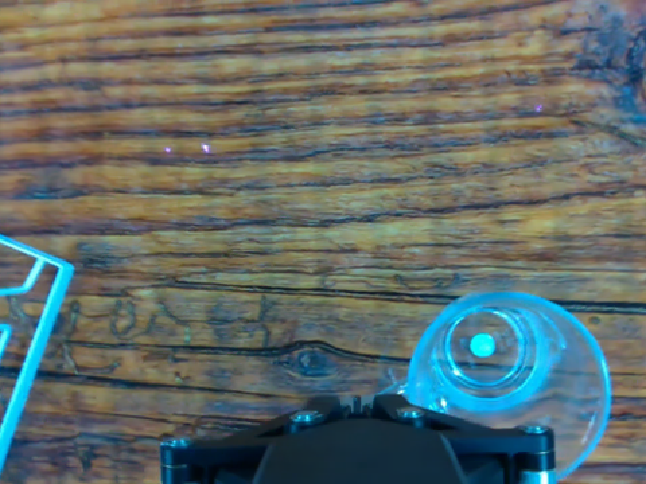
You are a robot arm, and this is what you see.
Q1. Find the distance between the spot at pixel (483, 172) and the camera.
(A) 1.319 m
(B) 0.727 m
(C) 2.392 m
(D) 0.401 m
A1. D

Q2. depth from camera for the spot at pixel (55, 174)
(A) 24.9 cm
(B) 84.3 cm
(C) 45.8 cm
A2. C

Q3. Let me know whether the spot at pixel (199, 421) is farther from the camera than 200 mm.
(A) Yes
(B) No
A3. A

